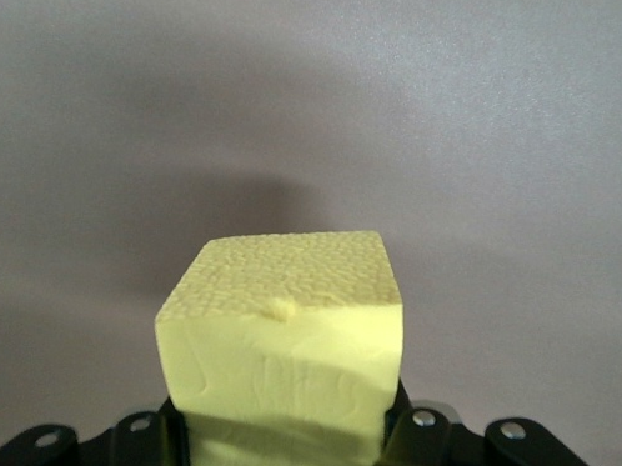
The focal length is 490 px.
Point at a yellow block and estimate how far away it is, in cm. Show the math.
Location: (280, 325)
Edges: (161, 362), (400, 362)
Span in the image = 400 − 161 = 239 px
Real span ≈ 5.5 cm
Distance from the camera = focal length × real span ÷ span in the image = 490 × 5.5 ÷ 239 = 11.3 cm
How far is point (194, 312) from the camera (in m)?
0.110
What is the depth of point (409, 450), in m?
0.099
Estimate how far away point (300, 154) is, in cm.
23.5
